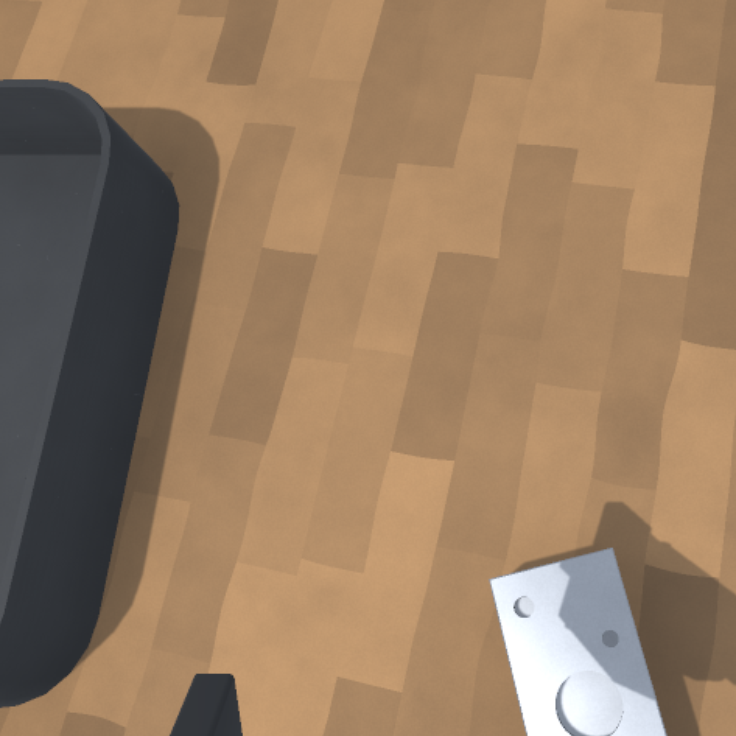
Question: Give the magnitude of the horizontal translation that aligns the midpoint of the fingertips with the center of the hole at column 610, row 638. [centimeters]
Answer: 1.9 cm

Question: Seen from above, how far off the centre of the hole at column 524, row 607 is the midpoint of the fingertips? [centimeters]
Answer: 2.7 cm

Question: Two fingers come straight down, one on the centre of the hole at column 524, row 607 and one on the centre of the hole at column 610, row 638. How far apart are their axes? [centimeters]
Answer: 3.1 cm

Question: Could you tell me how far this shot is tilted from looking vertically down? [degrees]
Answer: 23°

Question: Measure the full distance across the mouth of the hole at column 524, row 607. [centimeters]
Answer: 0.7 cm

